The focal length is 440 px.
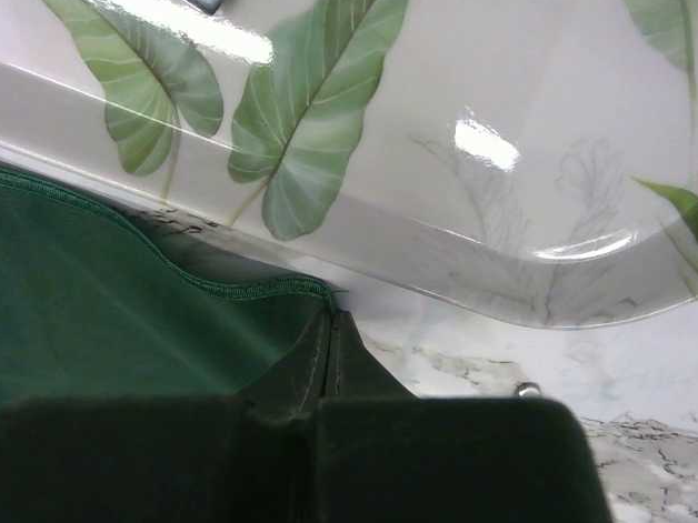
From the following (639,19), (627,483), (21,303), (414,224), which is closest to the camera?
(639,19)

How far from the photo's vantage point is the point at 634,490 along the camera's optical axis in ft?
0.698

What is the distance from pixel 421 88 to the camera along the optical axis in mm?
98

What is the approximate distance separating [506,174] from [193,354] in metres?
0.136

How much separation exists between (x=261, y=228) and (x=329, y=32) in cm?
4.7

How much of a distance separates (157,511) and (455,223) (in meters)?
0.105

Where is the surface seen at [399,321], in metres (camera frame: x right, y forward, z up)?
(0.018, 0.154, -0.021)

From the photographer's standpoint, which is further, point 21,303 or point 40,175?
point 21,303

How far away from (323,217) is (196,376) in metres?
0.111

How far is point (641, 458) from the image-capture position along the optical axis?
19.4cm

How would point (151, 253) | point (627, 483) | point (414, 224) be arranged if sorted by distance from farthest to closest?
1. point (627, 483)
2. point (151, 253)
3. point (414, 224)

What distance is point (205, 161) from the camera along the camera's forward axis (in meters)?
0.111

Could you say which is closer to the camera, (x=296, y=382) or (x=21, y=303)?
(x=296, y=382)

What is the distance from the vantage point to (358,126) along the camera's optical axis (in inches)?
4.14

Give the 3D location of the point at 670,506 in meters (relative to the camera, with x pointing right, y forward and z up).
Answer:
(0.165, 0.220, -0.126)

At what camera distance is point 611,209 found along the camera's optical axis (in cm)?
11.3

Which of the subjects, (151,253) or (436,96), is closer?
(436,96)

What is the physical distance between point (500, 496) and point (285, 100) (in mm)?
95

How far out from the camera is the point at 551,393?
171 mm

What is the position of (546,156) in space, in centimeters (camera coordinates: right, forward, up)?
(4.8, 10.5, 2.6)

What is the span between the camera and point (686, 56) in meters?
0.088

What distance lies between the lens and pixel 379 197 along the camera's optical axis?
0.387 feet

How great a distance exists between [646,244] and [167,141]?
130 millimetres
